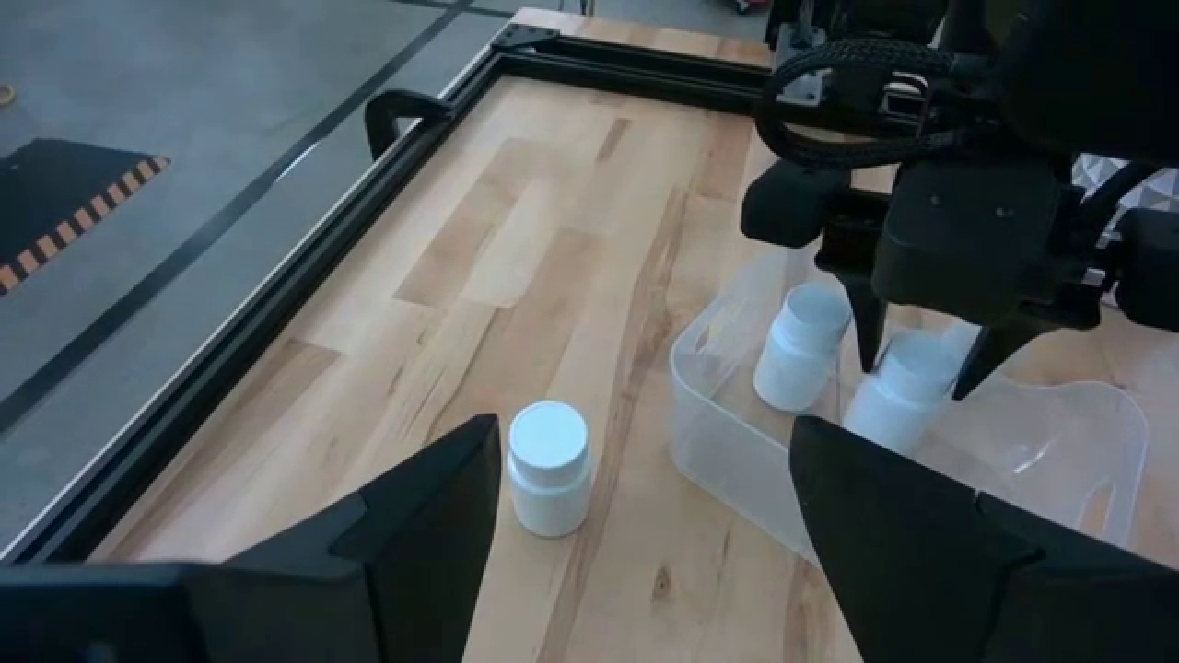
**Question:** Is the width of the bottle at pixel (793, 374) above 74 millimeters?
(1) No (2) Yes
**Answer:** (1) No

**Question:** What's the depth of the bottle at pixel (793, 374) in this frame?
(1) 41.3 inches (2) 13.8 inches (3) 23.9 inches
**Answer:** (2) 13.8 inches

